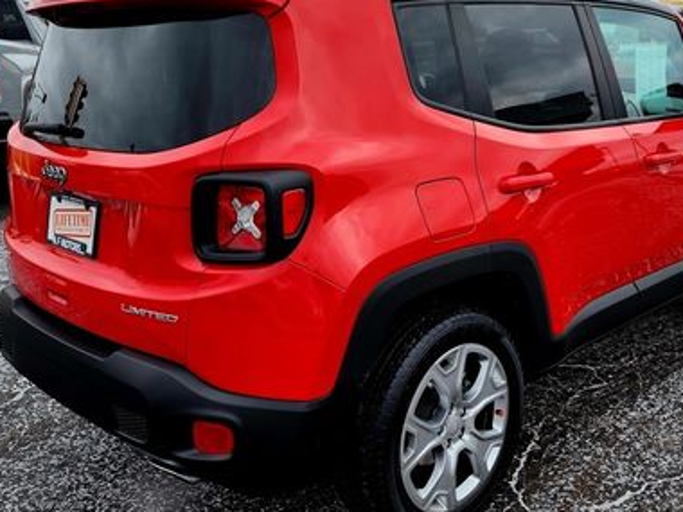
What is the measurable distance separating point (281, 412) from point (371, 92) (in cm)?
86

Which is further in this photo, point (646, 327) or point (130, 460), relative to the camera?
point (646, 327)

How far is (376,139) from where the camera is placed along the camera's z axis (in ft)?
6.46

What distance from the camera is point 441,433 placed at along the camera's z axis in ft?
7.29

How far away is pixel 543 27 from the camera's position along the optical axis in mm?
2548

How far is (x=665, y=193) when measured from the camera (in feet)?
9.59

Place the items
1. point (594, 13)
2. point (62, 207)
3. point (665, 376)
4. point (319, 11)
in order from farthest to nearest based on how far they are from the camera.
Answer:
point (665, 376) → point (594, 13) → point (62, 207) → point (319, 11)

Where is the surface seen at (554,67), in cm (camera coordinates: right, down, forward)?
(74, -66, 254)

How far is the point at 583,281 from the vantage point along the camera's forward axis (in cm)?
259

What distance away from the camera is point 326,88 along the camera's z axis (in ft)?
6.32

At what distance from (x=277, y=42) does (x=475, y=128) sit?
0.64m

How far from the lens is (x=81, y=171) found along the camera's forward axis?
7.10 feet

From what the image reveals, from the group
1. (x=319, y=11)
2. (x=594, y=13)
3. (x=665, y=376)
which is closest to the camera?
(x=319, y=11)

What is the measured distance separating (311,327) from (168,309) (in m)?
0.36

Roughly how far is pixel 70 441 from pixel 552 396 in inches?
76.8

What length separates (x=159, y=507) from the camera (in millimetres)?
2601

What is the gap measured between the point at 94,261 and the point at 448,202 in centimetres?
100

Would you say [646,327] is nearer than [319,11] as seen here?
No

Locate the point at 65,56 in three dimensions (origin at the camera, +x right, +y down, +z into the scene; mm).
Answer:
(-856, -626, 2434)

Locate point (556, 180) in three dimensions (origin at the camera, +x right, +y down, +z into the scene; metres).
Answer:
(0.70, -0.24, 2.38)

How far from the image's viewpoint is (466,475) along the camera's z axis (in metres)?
2.34

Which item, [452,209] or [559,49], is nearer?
[452,209]

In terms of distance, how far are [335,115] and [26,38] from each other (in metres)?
7.51
